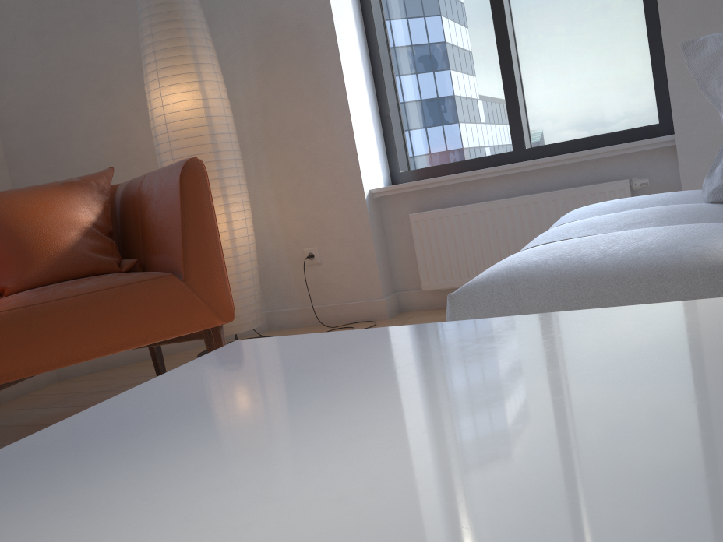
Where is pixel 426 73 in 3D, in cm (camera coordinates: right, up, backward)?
(32, 97, -339)

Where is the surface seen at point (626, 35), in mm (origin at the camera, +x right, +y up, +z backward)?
(1159, 1030, -2991)

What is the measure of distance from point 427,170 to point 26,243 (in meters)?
1.84

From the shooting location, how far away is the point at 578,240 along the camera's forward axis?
1242 mm

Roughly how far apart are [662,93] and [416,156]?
1.17 meters

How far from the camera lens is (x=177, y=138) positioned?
110 inches

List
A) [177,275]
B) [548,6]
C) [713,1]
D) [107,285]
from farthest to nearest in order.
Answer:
[548,6], [713,1], [177,275], [107,285]

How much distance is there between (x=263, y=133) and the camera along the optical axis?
3.29m

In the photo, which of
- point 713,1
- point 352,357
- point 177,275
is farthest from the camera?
point 713,1

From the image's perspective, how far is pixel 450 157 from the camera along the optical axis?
11.2ft

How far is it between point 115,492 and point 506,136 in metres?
3.10

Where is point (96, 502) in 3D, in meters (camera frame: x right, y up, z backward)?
(-0.15, -0.13, -0.39)

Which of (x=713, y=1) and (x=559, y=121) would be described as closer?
(x=713, y=1)

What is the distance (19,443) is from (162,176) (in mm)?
1836

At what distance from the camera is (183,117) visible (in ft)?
9.16

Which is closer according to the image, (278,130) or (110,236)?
(110,236)

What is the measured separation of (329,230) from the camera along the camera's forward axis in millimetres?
3237

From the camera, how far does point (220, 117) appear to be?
285 cm

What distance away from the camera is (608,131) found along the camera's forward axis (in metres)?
3.09

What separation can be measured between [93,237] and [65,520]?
2.09m

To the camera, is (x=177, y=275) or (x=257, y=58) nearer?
(x=177, y=275)

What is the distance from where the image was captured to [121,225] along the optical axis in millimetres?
2619

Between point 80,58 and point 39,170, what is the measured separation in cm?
54
